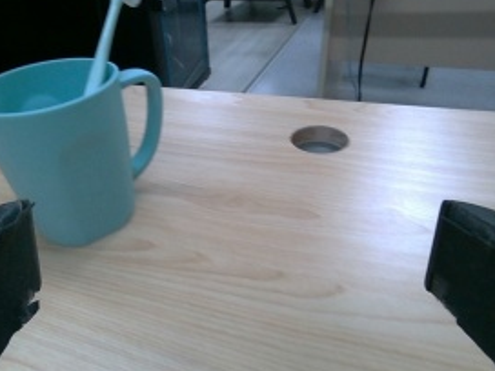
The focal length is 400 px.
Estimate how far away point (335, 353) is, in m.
0.19
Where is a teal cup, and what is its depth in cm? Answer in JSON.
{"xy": [53, 130], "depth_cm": 20.1}
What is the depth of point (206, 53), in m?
2.09
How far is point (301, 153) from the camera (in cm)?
33.0
